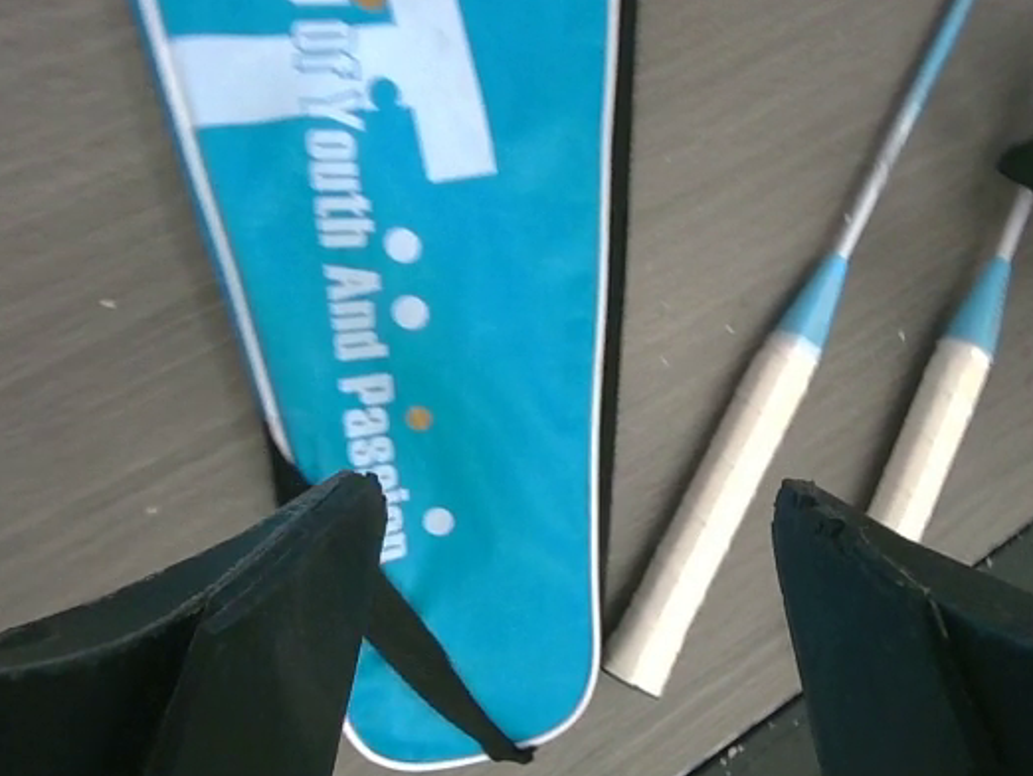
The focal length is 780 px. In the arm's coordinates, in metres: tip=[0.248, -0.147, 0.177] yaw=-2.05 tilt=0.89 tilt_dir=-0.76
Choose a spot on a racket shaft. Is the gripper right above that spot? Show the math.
Racket shaft: at (646, 642)
Where the gripper would land: (451, 431)
Error right in the image ≈ 0.077 m
Error up in the image ≈ -0.087 m
Image right, in the arm's axes = (cos(yaw), sin(yaw)) = (cos(-2.05), sin(-2.05)) = (-0.461, -0.887)
Image up, in the arm's axes = (-sin(yaw), cos(yaw)) = (0.887, -0.461)
Move = error right · image right + error up · image up = 0.077 · (-0.461, -0.887) + (-0.087) · (0.887, -0.461) = (-0.113, -0.028) m
Target = tip + move = (0.248, -0.147) + (-0.113, -0.028) = (0.135, -0.175) m
Length of the move = √((-0.113)² + (-0.028)²) = 0.116 m
Lined up (within 0.02 m)? 0.116 ≥ 0.02, so no
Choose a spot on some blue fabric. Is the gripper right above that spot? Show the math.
Blue fabric: at (396, 82)
Where the gripper would land: (451, 431)
Error right in the image ≈ -0.019 m
Error up in the image ≈ 0.124 m
Image right, in the arm's axes = (cos(yaw), sin(yaw)) = (cos(-2.05), sin(-2.05)) = (-0.461, -0.887)
Image up, in the arm's axes = (-sin(yaw), cos(yaw)) = (0.887, -0.461)
Move = error right · image right + error up · image up = -0.019 · (-0.461, -0.887) + 0.124 · (0.887, -0.461) = (0.119, -0.040) m
Target = tip + move = (0.248, -0.147) + (0.119, -0.040) = (0.367, -0.187) m
Length of the move = √(0.119² + (-0.040)²) = 0.126 m
Lined up (within 0.02 m)? 0.126 ≥ 0.02, so no
